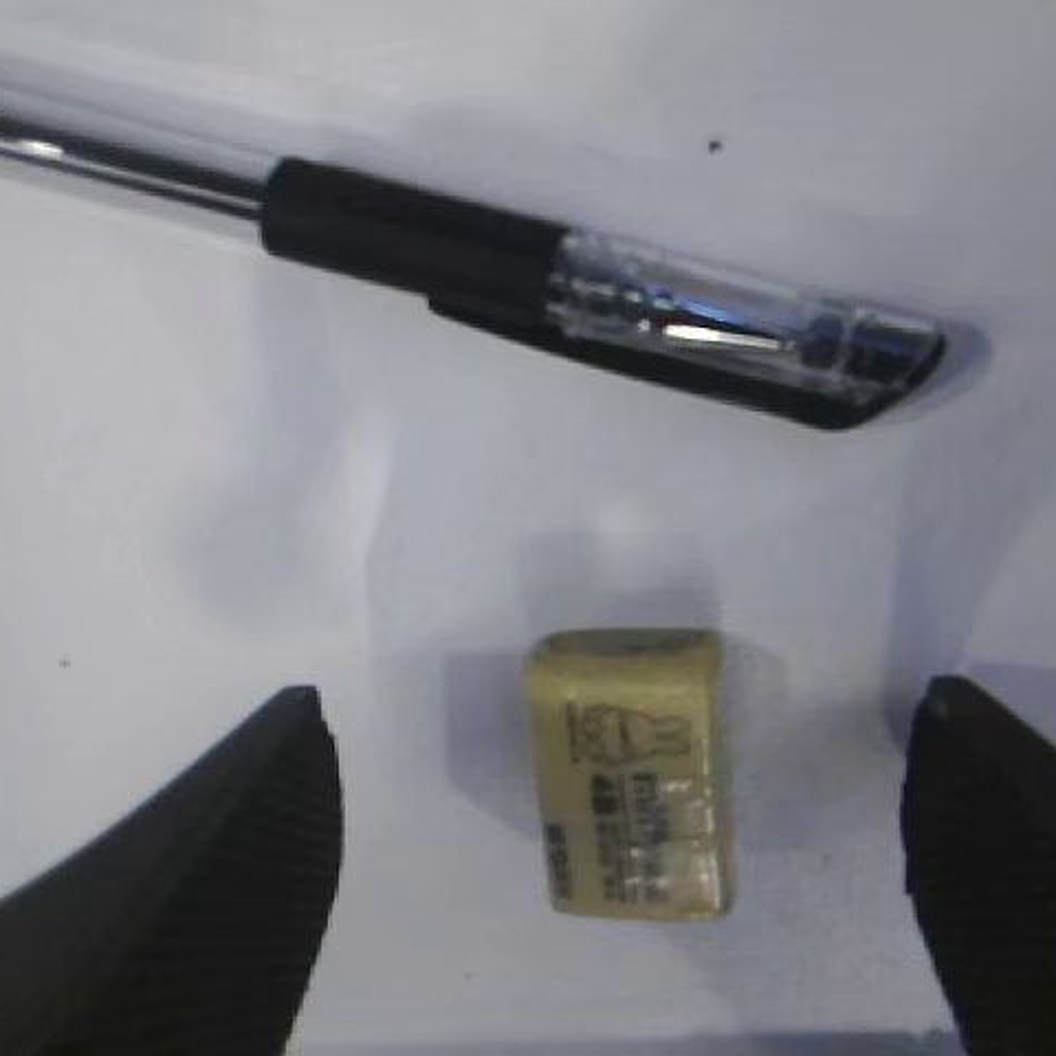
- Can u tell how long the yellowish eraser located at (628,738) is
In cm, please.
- Approximately 3.4 cm.
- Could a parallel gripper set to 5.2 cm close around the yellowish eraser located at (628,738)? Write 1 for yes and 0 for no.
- 1
